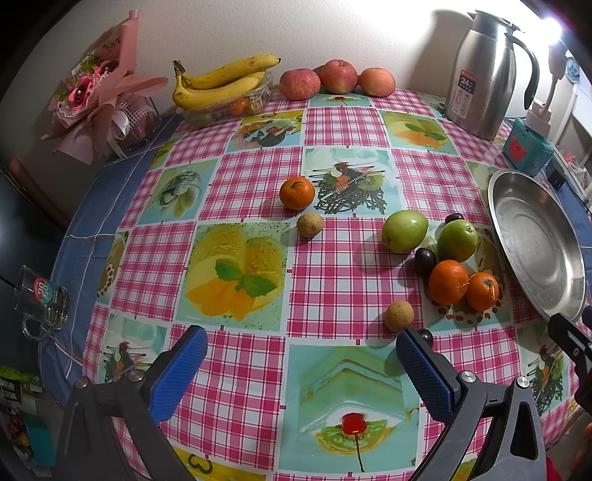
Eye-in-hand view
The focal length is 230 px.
Q: If this shot were printed on clear film and looked at from the front, would the small tan fruit @ (309, 224) appear on the right or left of the orange @ (448, 278)?
A: left
Q: Were the small tan fruit @ (309, 224) swapped with the orange @ (448, 278), would the small tan fruit @ (309, 224) move toward the right side of the frame?
A: yes
